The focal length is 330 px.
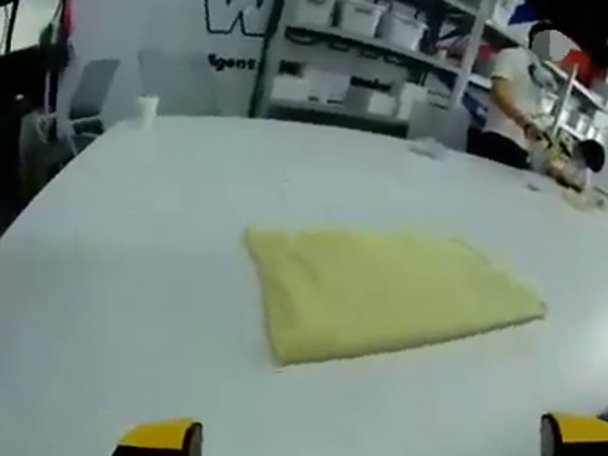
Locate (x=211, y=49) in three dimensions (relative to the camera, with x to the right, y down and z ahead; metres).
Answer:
(-0.795, -1.423, 2.335)

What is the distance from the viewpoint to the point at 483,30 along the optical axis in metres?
2.337

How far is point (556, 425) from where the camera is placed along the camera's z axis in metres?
0.070

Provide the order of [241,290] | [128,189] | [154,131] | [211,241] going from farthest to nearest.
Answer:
[154,131] → [128,189] → [211,241] → [241,290]

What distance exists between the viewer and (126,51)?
2032 millimetres

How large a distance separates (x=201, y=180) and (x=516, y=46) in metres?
3.193

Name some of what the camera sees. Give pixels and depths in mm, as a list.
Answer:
- white table (96,288): 291 mm
- person (512,88): 1325 mm
- pale yellow garment (388,291): 351 mm

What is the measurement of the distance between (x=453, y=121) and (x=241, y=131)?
1885 millimetres

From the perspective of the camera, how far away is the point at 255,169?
2.137ft

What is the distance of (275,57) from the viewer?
1.989 meters

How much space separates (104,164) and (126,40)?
84.76 inches

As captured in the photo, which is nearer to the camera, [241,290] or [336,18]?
[241,290]

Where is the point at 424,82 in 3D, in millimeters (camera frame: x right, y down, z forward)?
(1097, -1448, 2878)

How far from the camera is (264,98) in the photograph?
215.6cm

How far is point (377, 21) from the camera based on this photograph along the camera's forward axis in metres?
1.965

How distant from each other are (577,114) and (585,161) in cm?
232.7

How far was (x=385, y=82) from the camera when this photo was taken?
2848 mm

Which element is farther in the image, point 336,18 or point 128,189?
point 336,18
